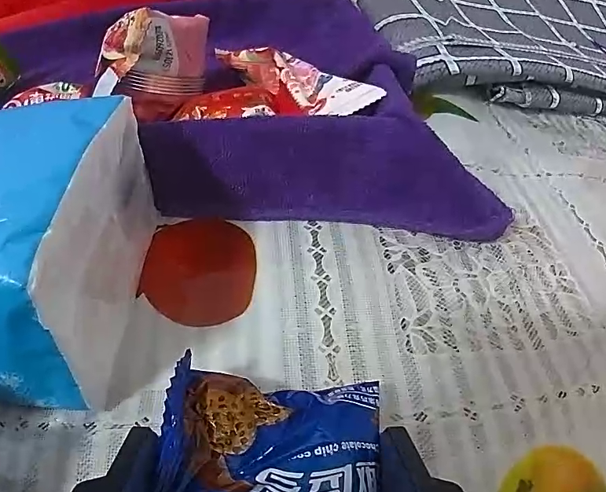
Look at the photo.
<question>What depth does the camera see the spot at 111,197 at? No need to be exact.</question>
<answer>Around 136 millimeters.</answer>
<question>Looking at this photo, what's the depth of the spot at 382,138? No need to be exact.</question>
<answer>Around 172 millimeters.</answer>
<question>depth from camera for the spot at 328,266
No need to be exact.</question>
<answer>Around 169 millimeters.</answer>
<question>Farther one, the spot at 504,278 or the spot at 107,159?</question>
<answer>The spot at 504,278.</answer>
